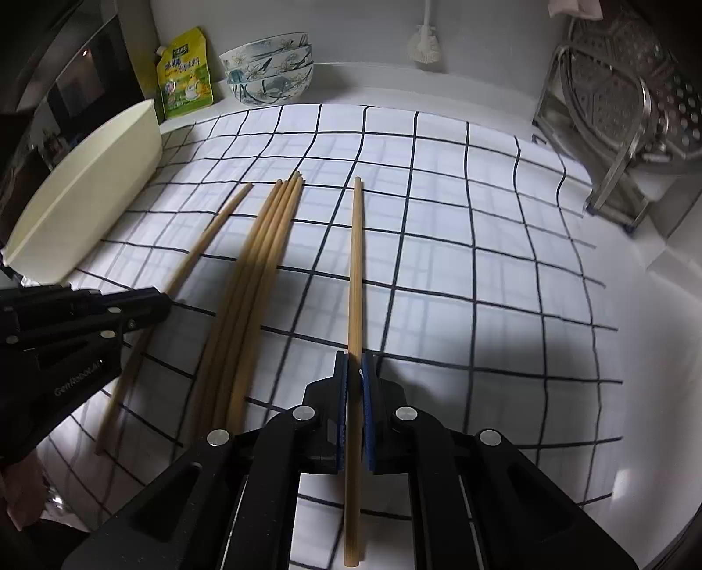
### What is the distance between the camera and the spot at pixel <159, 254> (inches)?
6.7 inches

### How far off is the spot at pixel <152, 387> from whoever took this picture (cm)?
12.2 centimetres

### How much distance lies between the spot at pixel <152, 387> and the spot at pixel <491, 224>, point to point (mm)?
248 millimetres

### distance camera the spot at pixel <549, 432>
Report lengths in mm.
103 millimetres

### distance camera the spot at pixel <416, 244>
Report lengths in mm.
163 millimetres

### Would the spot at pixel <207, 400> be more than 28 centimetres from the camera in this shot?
nope

